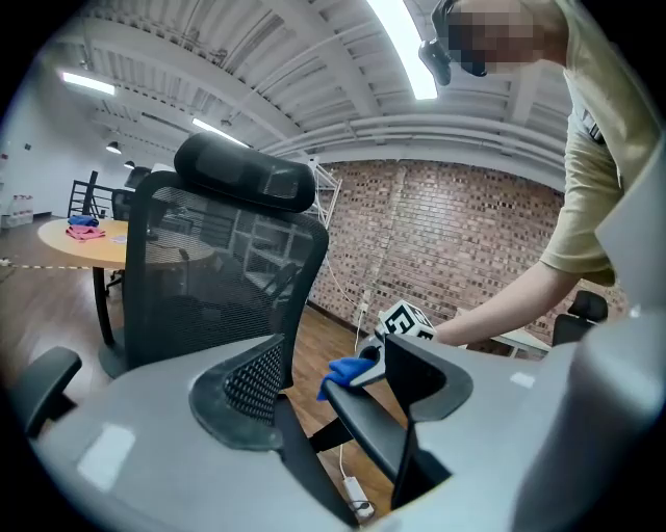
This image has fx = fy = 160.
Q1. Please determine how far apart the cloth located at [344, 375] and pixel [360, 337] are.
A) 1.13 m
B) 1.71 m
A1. B

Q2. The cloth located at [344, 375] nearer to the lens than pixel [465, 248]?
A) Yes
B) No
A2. A

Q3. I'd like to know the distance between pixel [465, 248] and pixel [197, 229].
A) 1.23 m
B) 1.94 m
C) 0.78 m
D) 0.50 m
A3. B

